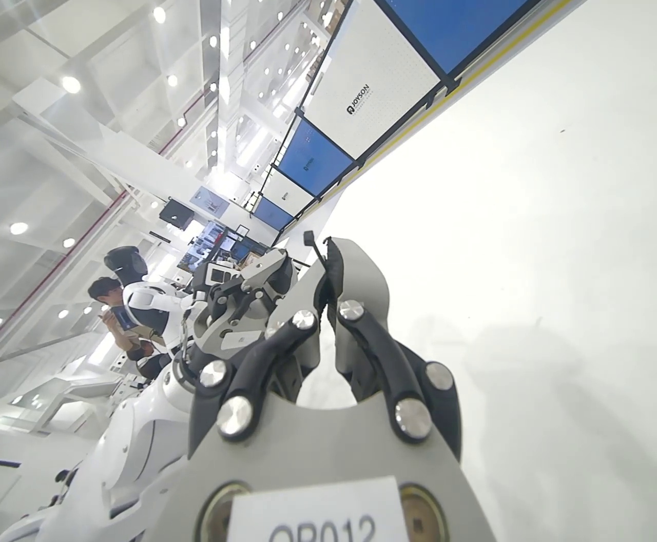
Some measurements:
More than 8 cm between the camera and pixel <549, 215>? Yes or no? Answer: yes
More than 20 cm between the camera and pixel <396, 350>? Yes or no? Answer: no
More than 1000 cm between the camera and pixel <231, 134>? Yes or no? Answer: no
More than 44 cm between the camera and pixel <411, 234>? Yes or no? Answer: no
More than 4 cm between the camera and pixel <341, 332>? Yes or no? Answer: yes
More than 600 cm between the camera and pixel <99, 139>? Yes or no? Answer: no
